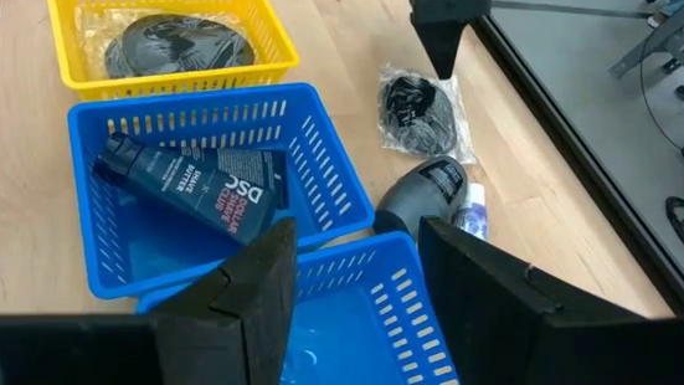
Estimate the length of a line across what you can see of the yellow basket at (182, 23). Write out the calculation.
True span ≈ 15.0 cm
Opposite edges: (54, 35), (274, 15)
Span in the image = √((274 - 54)² + (35 - 15)²) = 221 px
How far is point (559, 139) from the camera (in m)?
0.424
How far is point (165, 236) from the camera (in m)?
0.251
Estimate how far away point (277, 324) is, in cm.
7.9
